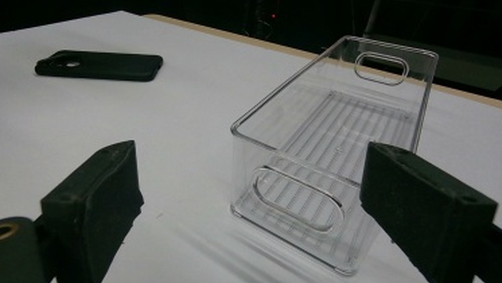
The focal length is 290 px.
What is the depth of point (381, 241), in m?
0.201
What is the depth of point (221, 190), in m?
0.238
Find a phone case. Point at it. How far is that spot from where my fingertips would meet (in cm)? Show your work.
Where the fingertips would meet: pixel (248, 160), depth ≈ 11.2 cm
Phone case: pixel (72, 64), depth ≈ 41.6 cm
Ahead = object depth − fingertip depth = 41.6 − 11.2 = 30.4 cm
Right of the fingertips ≈ -22.8 cm
Down from the fingertips ≈ -11.6 cm
Straight-line distance = √(ahead² + right² + down²) = √(30.4² + (-22.8)² + (-11.6)²) = 39.7 cm
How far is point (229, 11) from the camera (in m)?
1.777
